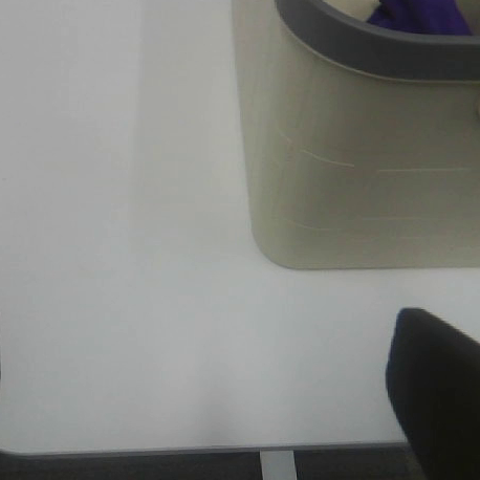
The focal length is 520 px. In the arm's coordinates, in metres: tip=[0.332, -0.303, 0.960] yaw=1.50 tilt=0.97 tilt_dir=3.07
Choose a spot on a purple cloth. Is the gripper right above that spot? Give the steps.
Purple cloth: pixel (419, 5)
Spot straight below the gripper: below the picture
Offset right in the picture ≈ 0.183 m
Offset up in the picture ≈ 0.328 m
Picture right, in the arm's axes = (cos(yaw), sin(yaw)) = (cos(1.50), sin(1.50)) = (0.071, 0.997)
Picture up, in the arm's axes = (-sin(yaw), cos(yaw)) = (-0.997, 0.071)
Move = offset right × picture right + offset up × picture up = 0.183 × (0.071, 0.997) + 0.328 × (-0.997, 0.071) = (-0.314, 0.206) m
New position = tip + move = (0.332, -0.303) + (-0.314, 0.206) = (0.018, -0.097) m
Length of the move = √((-0.314)² + 0.206²) = 0.376 m
Lined up (within 0.02 m)? 0.376 ≥ 0.02, so no
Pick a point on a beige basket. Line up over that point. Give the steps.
Beige basket: pixel (373, 154)
Spot straight below the gripper: below the picture
Offset right in the picture ≈ 0.084 m
Offset up in the picture ≈ 0.115 m
Picture right, in the arm's axes = (cos(yaw), sin(yaw)) = (cos(1.50), sin(1.50)) = (0.071, 0.997)
Picture up, in the arm's axes = (-sin(yaw), cos(yaw)) = (-0.997, 0.071)
Move = offset right × picture right + offset up × picture up = 0.084 × (0.071, 0.997) + 0.115 × (-0.997, 0.071) = (-0.109, 0.092) m
New position = tip + move = (0.332, -0.303) + (-0.109, 0.092) = (0.223, -0.211) m
Length of the move = √((-0.109)² + 0.092²) = 0.143 m
Lined up before moving (within 0.02 m)? 0.143 ≥ 0.02, so no
